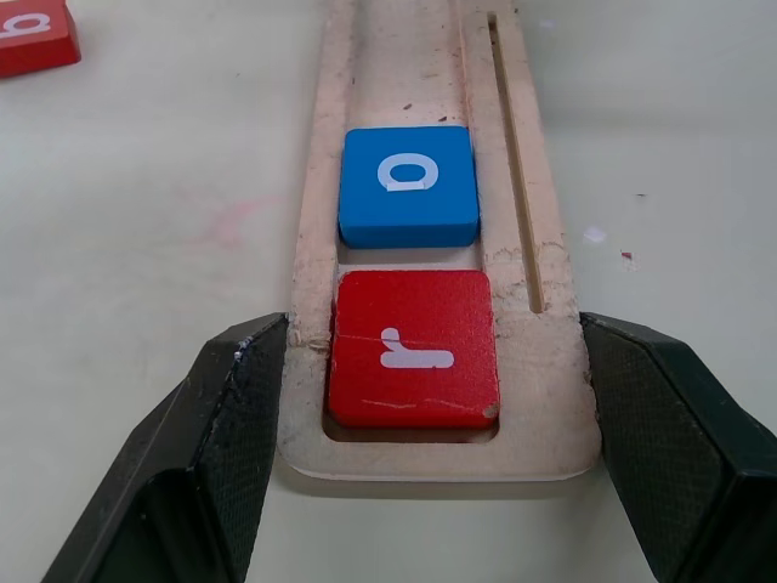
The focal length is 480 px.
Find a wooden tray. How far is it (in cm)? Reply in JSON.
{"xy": [403, 61], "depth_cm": 14.7}
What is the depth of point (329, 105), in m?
0.134
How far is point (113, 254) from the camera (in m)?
0.120
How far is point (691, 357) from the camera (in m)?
0.073
